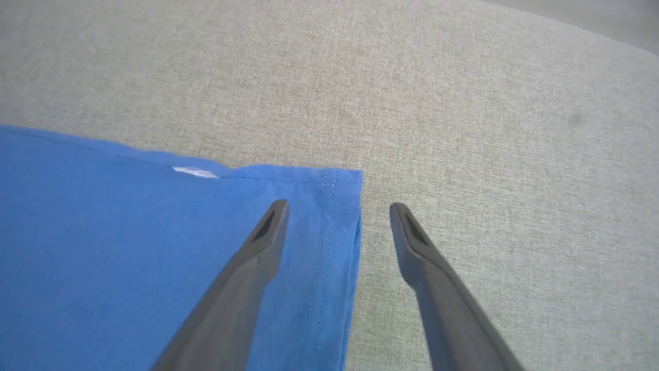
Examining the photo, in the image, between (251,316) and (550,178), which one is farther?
(550,178)

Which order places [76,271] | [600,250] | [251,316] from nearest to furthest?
[251,316] → [76,271] → [600,250]

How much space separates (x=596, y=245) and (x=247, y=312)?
19.8cm

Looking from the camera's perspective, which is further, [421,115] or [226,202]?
[421,115]

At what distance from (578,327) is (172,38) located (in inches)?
11.81

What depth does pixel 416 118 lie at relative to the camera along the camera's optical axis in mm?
158

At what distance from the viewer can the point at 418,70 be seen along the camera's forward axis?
169 millimetres

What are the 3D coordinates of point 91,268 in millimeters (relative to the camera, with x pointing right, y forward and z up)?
(-120, 124, -43)

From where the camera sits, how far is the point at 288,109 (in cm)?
15.3

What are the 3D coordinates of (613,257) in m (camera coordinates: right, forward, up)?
(0.171, 0.144, -0.045)

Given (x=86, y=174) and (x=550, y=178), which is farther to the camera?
(x=550, y=178)

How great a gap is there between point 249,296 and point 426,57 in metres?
0.180

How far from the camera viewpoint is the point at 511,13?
19.8cm

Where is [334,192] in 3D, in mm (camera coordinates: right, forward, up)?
(3, 137, -5)

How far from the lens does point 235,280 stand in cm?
6.9

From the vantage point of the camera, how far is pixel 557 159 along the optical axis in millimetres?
158

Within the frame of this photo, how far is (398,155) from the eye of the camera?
14.9 cm

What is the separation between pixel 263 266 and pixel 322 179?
0.225 feet

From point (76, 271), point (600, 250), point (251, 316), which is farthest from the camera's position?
point (600, 250)

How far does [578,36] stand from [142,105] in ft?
1.073

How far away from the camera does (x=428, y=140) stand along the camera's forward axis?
154mm

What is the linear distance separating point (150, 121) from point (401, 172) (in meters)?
0.149

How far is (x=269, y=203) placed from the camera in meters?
0.134
